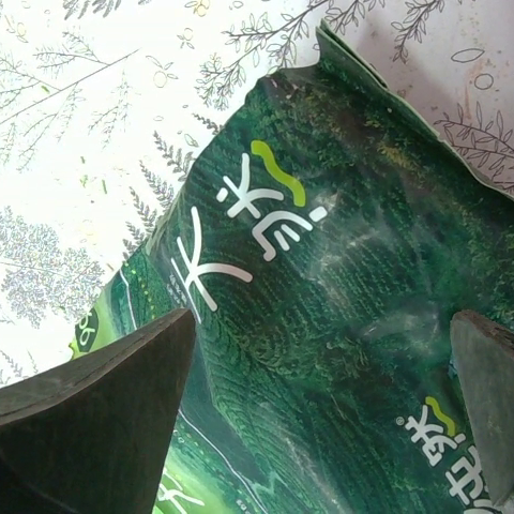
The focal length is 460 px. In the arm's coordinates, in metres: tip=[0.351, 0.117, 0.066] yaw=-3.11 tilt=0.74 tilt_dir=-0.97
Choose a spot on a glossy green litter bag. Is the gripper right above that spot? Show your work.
Glossy green litter bag: pixel (334, 236)
Spot straight below the gripper: (332, 311)
Gap right in the picture ≈ 0.001 m
Gap up in the picture ≈ 0.026 m
Picture right, in the arm's axes = (cos(yaw), sin(yaw)) = (cos(-3.11), sin(-3.11)) = (-1.000, -0.032)
Picture up, in the arm's axes = (-sin(yaw), cos(yaw)) = (0.032, -1.000)
Move = gap right × picture right + gap up × picture up = 0.001 × (-1.000, -0.032) + 0.026 × (0.032, -1.000) = (0.000, -0.026) m
Target = tip + move = (0.351, 0.117) + (0.000, -0.026) = (0.351, 0.091) m
Length of the move = √(0.000² + (-0.026)²) = 0.026 m
Lined up (within 0.02 m)? 0.026 ≥ 0.02, so no
